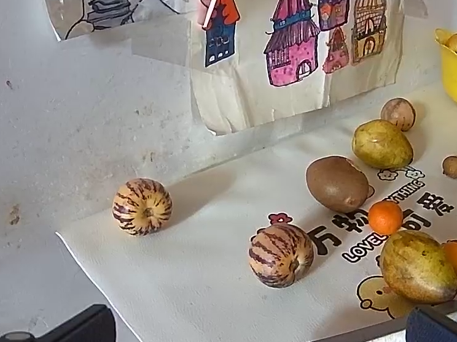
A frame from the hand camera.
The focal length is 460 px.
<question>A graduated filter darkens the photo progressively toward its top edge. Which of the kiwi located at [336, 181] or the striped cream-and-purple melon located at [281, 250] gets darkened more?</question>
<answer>the kiwi</answer>
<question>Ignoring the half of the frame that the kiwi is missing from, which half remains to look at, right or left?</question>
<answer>right</answer>
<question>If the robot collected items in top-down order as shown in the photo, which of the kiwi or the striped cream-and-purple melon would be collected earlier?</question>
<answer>the kiwi</answer>
